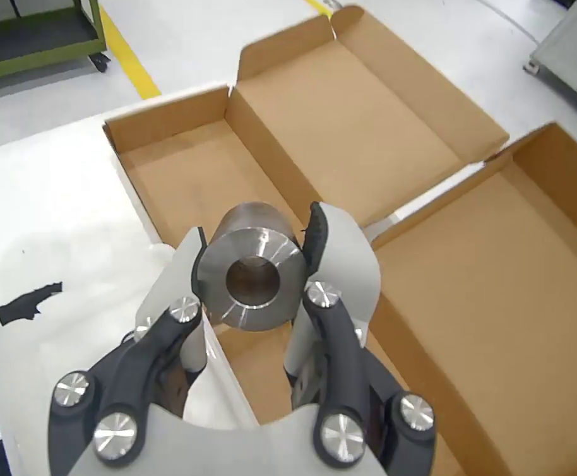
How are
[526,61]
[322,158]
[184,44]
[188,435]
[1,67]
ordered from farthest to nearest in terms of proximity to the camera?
1. [526,61]
2. [184,44]
3. [1,67]
4. [322,158]
5. [188,435]

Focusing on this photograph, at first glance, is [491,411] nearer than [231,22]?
Yes

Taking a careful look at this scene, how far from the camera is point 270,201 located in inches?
18.49

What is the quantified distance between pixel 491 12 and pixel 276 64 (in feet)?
10.977

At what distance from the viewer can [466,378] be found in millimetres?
340

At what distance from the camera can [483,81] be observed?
6.866ft

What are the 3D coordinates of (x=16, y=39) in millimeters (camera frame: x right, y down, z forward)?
(-1164, -859, 1063)

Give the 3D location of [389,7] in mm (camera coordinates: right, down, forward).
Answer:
(766, -1744, 2270)

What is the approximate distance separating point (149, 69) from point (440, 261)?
152.1 centimetres

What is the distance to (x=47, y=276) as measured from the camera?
0.346 metres

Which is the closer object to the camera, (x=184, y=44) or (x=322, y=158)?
(x=322, y=158)

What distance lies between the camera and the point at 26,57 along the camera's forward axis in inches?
40.77

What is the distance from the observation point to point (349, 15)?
0.497 m

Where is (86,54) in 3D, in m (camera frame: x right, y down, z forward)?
(-0.887, -0.815, 1.172)

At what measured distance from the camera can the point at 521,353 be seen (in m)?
0.332

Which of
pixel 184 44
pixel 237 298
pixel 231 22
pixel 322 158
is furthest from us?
pixel 231 22

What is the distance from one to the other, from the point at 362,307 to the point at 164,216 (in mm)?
380

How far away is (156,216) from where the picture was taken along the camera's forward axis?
413 millimetres

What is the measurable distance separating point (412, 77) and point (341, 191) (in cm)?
21.9

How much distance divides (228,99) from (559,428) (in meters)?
0.591

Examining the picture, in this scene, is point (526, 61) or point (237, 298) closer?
point (237, 298)

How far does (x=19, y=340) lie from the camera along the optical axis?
1.011 ft

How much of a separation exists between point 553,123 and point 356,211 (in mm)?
213
